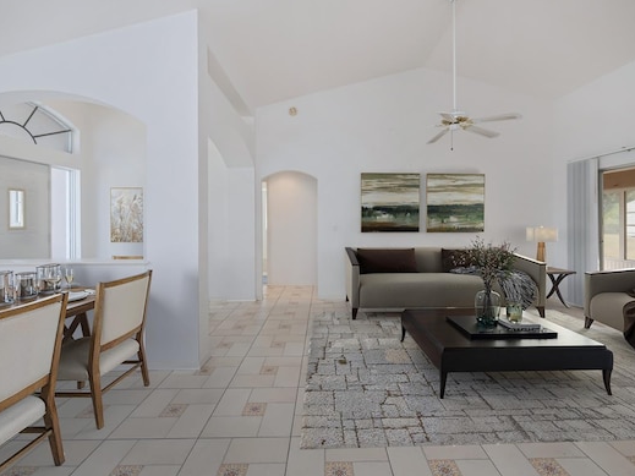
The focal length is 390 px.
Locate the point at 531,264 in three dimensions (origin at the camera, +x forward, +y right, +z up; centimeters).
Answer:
(509, 284, -35)

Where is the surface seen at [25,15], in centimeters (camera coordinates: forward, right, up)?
(287, -214, 163)

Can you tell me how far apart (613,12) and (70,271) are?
5.49 m

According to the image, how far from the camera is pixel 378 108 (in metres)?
6.17

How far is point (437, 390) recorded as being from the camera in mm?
2832

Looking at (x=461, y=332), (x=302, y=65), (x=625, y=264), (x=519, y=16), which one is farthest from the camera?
(x=625, y=264)

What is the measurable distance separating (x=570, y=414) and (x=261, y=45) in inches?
166

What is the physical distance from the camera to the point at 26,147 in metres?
5.07

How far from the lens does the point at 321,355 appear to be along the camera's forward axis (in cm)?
363

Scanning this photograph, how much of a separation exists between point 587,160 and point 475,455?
4861 millimetres

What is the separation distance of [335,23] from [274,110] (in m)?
2.29

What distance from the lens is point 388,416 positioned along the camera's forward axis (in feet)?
8.14

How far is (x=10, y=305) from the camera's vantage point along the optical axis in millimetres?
2369

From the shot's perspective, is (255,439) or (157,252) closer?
(255,439)

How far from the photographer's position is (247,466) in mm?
2024

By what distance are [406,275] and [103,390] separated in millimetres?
3838

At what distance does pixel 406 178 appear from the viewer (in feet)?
20.1

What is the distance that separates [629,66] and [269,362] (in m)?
5.34

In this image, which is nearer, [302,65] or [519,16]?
[519,16]

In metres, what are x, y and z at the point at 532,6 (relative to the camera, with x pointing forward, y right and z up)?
(4.00, 2.28, 2.45)

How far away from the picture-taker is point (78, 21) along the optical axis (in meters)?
3.05

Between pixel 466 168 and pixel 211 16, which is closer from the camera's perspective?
pixel 211 16

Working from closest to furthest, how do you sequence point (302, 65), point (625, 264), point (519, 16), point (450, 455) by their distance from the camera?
1. point (450, 455)
2. point (519, 16)
3. point (302, 65)
4. point (625, 264)
